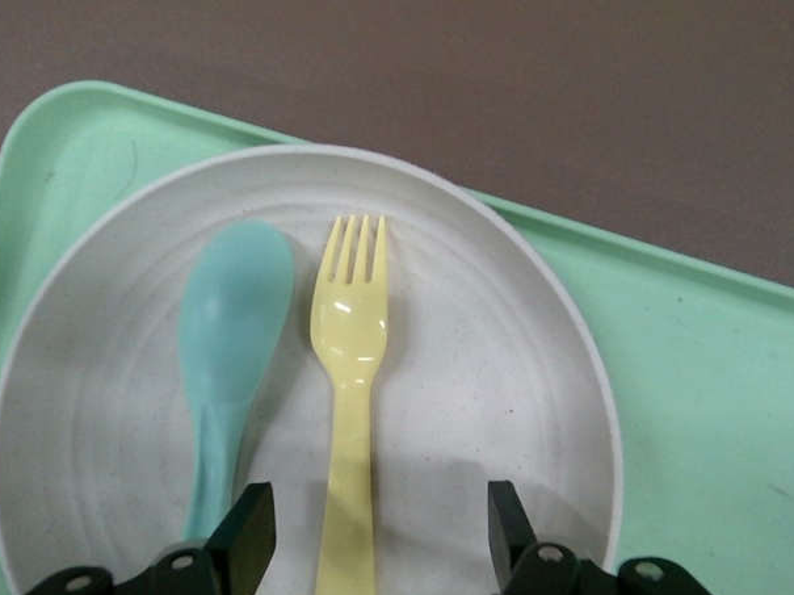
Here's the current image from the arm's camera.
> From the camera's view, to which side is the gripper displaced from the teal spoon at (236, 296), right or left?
right
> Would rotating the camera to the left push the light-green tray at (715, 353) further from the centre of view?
yes
